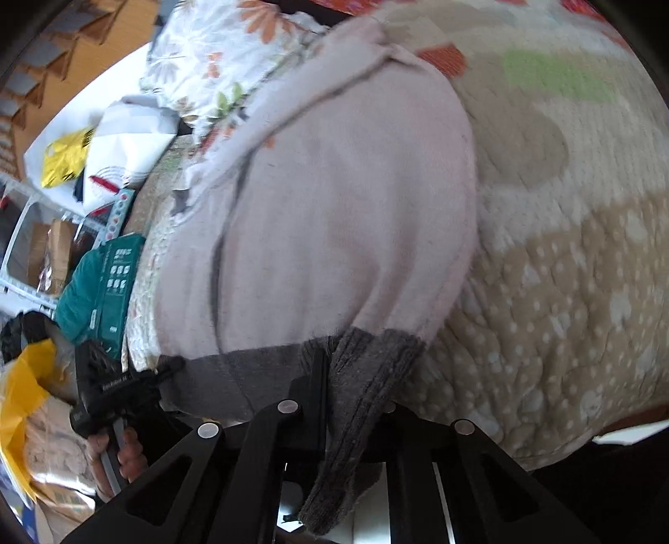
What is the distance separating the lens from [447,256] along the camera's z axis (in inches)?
3.64

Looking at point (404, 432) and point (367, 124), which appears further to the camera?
point (367, 124)

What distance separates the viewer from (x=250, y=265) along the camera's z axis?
0.181 m

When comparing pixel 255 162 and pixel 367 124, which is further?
pixel 255 162

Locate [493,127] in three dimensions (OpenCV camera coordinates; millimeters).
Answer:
(88, -86, 97)

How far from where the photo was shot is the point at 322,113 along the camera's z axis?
188mm

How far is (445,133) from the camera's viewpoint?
0.347ft

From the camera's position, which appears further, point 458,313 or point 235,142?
point 235,142

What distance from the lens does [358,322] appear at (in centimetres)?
10.9

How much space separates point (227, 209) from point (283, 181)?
9.0 centimetres

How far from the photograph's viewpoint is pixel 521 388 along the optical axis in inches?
2.76

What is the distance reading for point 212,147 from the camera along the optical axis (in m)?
0.459

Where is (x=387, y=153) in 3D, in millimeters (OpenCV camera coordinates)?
(31, -73, 123)

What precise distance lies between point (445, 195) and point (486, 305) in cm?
4.9

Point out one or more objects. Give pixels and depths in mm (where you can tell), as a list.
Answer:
- teal box (113, 284): 521 mm
- hem (368, 368)
- floral pillow (217, 54)
- quilted blanket (564, 293)

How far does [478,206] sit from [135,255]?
0.742 metres

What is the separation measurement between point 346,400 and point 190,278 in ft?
0.811

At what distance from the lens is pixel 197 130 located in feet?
1.683
